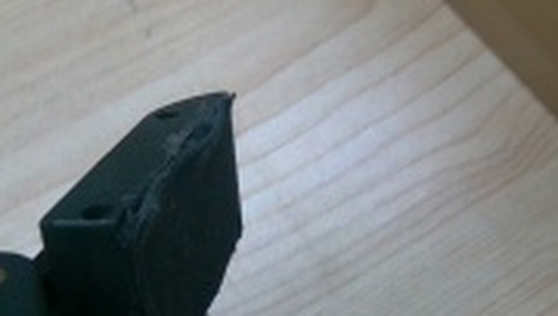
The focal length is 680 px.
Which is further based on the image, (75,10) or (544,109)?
(75,10)

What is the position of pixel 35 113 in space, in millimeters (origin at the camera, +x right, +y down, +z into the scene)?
(-66, -13, 205)

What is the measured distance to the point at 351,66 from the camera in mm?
198

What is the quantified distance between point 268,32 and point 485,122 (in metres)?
0.071

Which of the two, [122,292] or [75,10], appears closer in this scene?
[122,292]

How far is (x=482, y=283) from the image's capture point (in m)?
0.160

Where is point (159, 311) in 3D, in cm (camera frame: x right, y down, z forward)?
(-1.3, 1.7, 8.0)

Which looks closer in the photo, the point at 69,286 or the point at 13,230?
the point at 69,286

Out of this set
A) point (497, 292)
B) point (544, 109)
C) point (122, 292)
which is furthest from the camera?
point (544, 109)

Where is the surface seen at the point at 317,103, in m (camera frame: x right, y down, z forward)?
(0.012, -0.015, 0.193)

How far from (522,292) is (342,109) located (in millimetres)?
71

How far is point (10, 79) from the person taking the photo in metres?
0.212

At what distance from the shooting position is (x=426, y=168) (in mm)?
178

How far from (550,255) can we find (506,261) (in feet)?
0.037

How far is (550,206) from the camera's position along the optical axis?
167mm

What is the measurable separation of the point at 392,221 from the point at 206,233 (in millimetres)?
87

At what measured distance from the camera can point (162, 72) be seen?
0.676 ft

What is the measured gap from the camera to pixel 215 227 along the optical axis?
0.098 meters

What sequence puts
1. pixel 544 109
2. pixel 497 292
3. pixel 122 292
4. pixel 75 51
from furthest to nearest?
pixel 75 51 > pixel 544 109 > pixel 497 292 > pixel 122 292

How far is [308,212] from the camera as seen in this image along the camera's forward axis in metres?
0.177

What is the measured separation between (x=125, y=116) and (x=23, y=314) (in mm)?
133

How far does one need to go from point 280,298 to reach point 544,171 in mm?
77

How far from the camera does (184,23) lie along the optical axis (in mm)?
214
